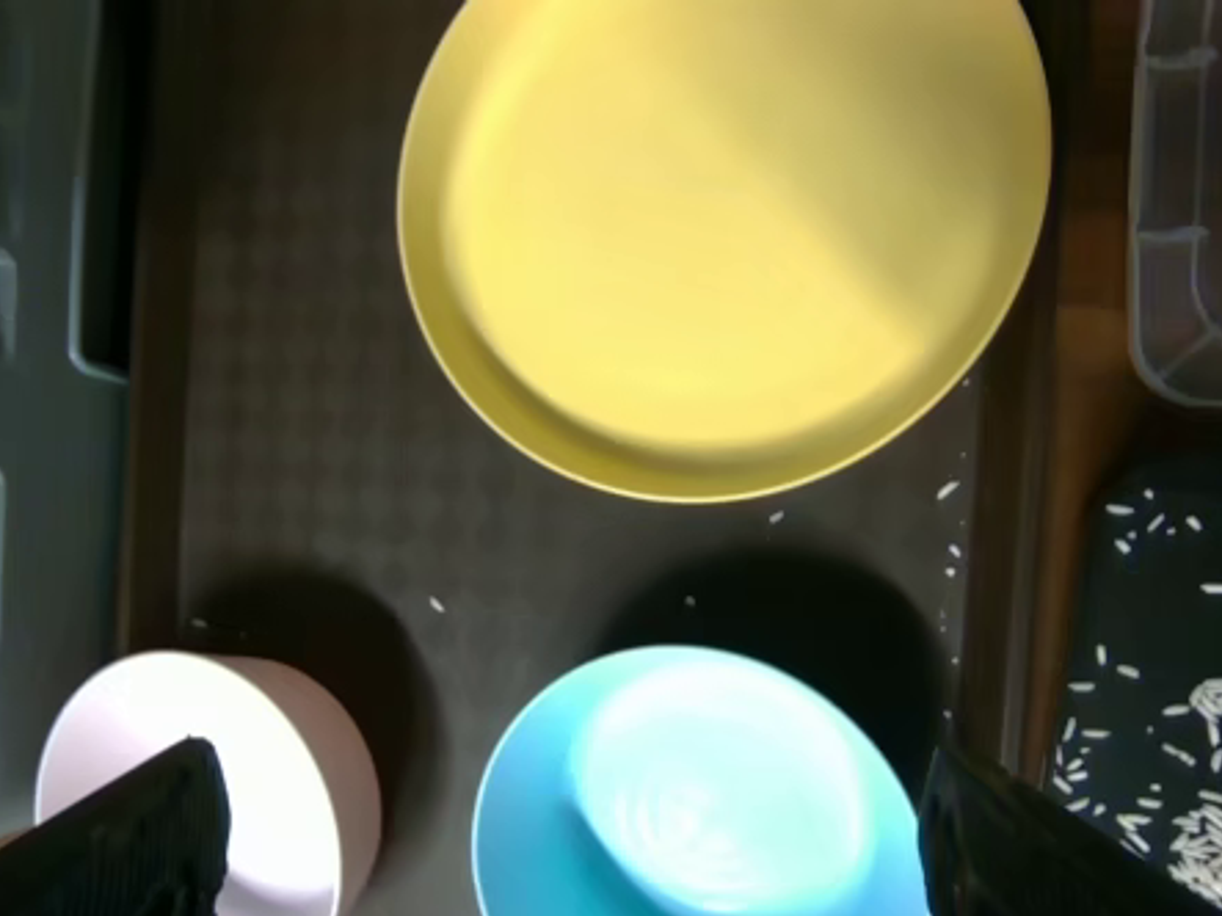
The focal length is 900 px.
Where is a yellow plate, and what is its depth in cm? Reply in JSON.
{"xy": [726, 180], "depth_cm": 27.0}
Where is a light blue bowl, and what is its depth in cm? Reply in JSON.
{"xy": [696, 853], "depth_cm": 27.4}
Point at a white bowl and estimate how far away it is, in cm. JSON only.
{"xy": [169, 699], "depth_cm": 30.3}
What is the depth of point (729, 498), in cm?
25.3
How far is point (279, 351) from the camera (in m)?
0.32
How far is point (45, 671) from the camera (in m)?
0.31
